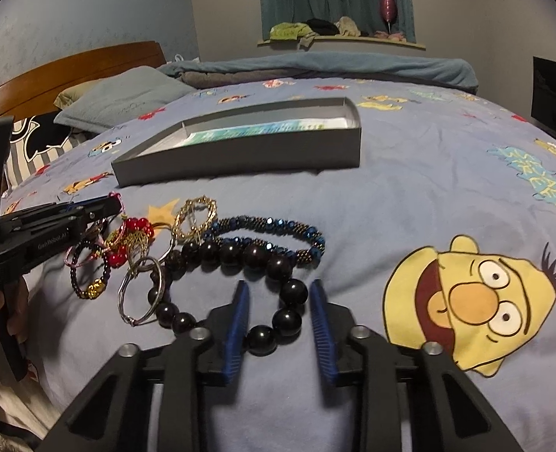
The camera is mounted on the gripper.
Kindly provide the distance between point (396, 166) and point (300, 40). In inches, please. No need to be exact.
About 90 in.
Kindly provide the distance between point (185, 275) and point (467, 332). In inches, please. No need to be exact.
About 6 in.
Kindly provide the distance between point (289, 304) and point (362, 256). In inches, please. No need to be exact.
About 2 in.
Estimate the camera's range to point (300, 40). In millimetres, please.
About 1738 mm.
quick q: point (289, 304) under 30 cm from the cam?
Yes.
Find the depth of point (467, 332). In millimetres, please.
About 80 mm.
